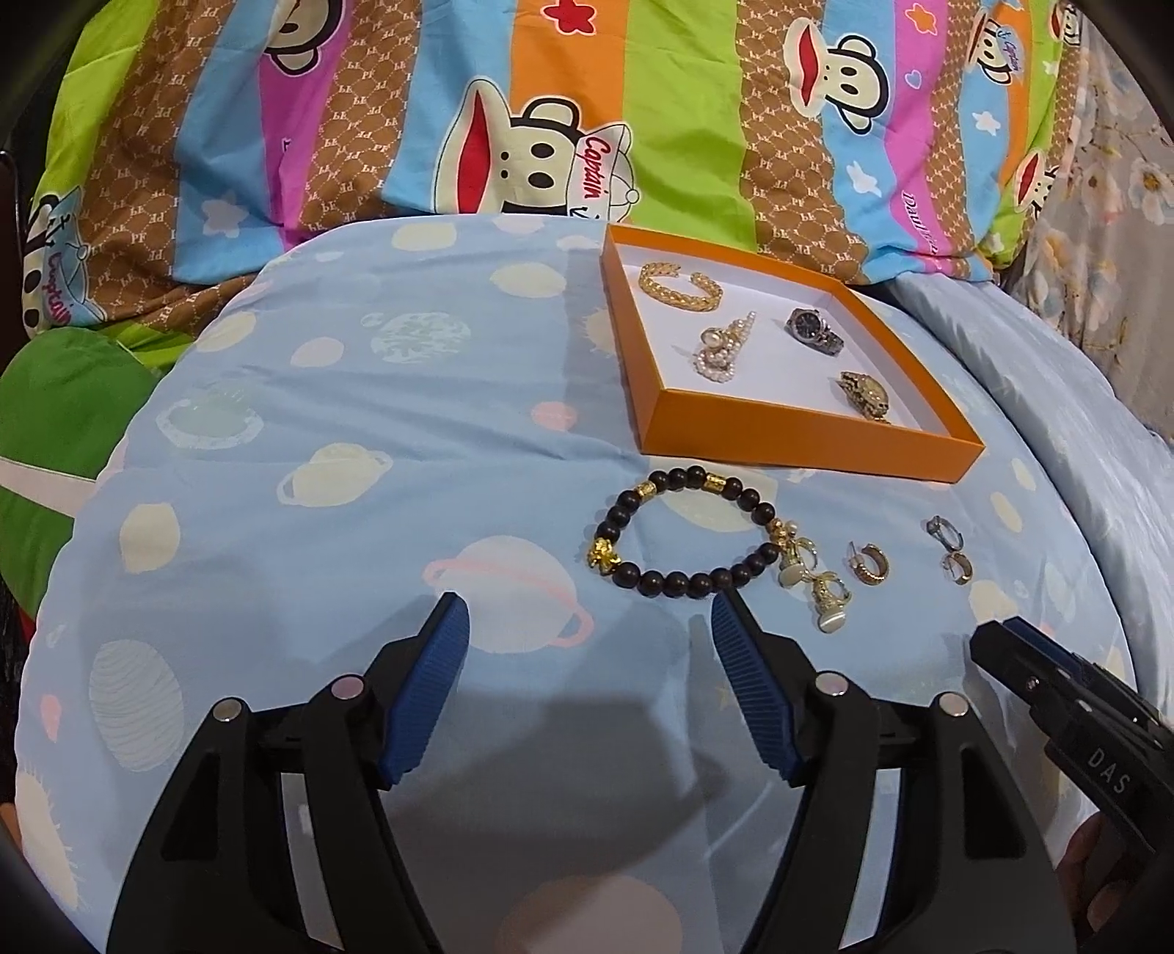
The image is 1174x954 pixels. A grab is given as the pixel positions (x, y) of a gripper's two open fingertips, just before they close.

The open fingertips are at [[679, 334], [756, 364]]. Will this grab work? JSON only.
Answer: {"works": true}

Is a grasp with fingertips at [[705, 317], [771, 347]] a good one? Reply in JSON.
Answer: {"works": true}

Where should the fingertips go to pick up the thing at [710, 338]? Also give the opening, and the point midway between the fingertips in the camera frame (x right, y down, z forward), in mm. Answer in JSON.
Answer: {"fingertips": [[691, 328], [752, 359]], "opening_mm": 41, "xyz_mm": [79, -77, 247]}

